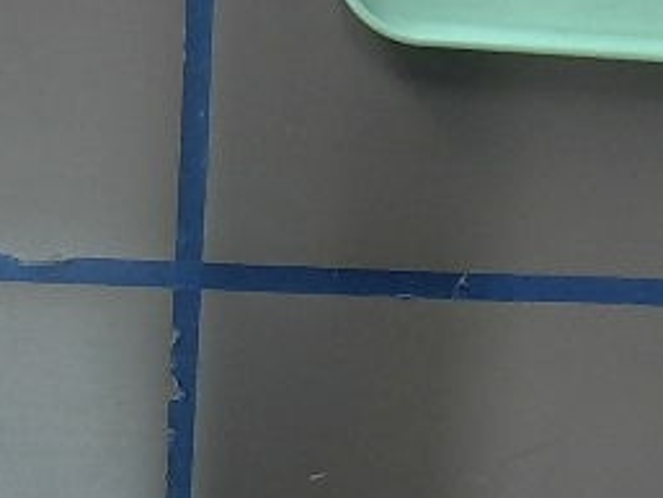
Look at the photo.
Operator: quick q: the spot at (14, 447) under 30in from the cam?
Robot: yep
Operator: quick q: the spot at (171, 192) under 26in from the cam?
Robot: yep
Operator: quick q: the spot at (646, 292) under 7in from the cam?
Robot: nope
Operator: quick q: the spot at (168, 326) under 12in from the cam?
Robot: nope
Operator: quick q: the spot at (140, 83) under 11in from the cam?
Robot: nope
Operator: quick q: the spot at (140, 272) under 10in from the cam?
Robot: nope
